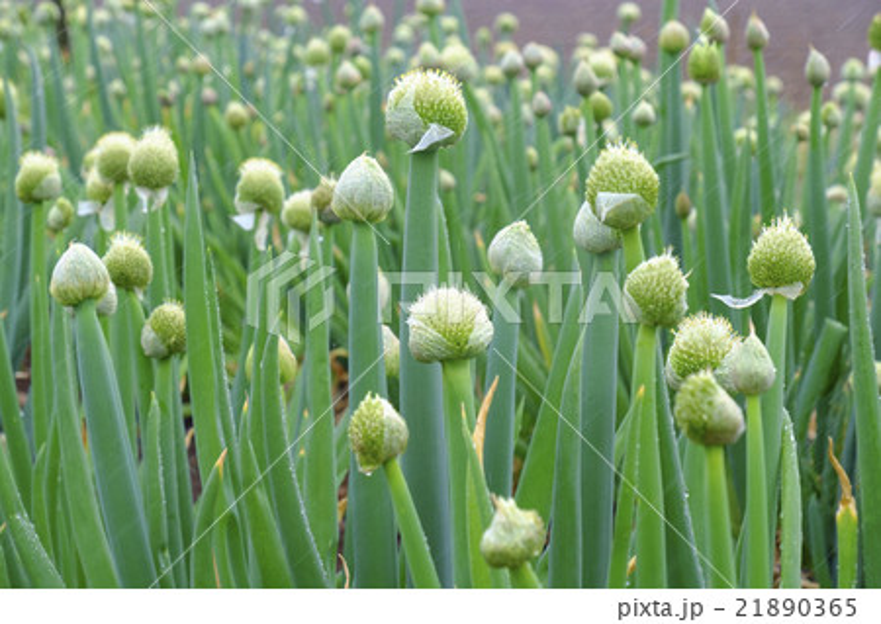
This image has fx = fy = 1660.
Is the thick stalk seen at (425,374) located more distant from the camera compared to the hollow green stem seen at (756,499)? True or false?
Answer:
true
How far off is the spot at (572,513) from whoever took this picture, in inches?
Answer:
approx. 40.8 inches
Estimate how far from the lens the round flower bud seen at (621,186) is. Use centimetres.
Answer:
approx. 95.5 centimetres
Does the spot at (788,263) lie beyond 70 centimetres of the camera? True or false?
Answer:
true
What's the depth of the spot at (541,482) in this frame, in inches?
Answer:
approx. 42.6 inches
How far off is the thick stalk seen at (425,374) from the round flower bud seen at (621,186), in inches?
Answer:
approx. 7.6 inches
